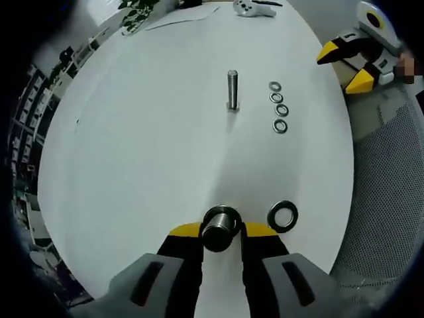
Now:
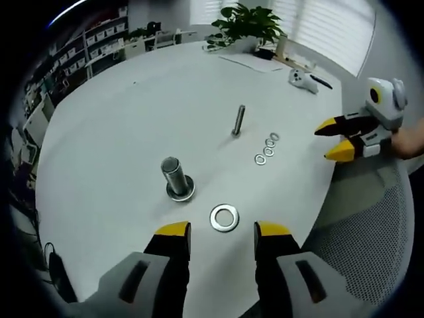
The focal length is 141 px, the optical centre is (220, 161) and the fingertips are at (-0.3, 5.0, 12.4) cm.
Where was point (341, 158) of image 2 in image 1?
[360, 90]
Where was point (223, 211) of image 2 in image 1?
[281, 209]
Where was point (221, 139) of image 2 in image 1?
[223, 120]
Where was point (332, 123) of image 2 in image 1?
[335, 48]
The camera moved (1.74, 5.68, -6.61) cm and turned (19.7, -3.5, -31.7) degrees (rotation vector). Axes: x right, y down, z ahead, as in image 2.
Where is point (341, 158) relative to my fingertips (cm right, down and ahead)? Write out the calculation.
In image 1: (360, 90)
Lens distortion: too large to triangulate
Depth by eye: about 14.6 cm
Right of the camera: about 17.3 cm
Down from the camera: about -0.4 cm
From the fingertips = (right, down, depth) - fingertips = (17.3, -0.4, 14.6) - (-0.3, 5.0, 12.4) = (17.6, -5.4, 2.2) cm
Would the fingertips close on that exact spot? no
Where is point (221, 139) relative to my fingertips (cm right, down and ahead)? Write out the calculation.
In image 1: (223, 120)
Lens distortion: small
With the camera's turn undone = (223, 120) rotated by (-19.7, 3.5, 31.7) degrees = (239, 177)
Parallax in y = 177 - 139 = 38 px
Pixels from centre = 177 - 161 = 16 px
Depth = (focal length * move down - pixels from centre * move ahead) / parallax = (141 * 5.68 - 16 * (-6.61)) / 38 = (800.88 - (-105.76)) / 38 = 906.64 / 38 = 23.9 cm
Right of the camera = (x - centre x) * depth / focal length = (221 - 220) * 23.9 / 141 = 0.2 cm
Down from the camera = (y - centre y) * depth / focal length = (139 - 161) * 23.9 / 141 = -3.7 cm
From the fingertips = (right, down, depth) - fingertips = (0.2, -3.7, 23.9) - (-0.3, 5.0, 12.4) = (0.5, -8.7, 11.5) cm
Would the fingertips close on that exact spot? no
